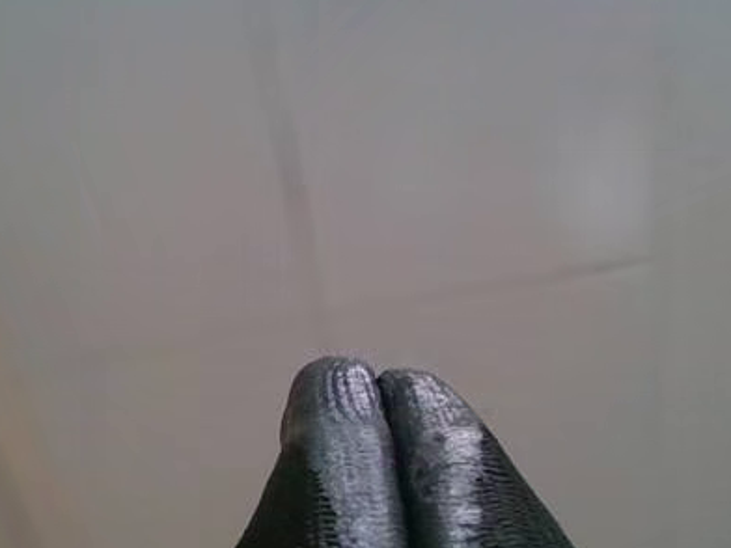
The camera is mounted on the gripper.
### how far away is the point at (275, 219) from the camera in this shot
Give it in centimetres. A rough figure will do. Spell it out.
Forty-two centimetres.

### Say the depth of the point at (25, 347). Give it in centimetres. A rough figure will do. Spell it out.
Forty-five centimetres.

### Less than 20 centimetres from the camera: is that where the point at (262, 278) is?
No.

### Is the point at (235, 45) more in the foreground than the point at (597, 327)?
Yes.

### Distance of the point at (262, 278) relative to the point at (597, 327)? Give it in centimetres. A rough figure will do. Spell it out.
Twenty centimetres.

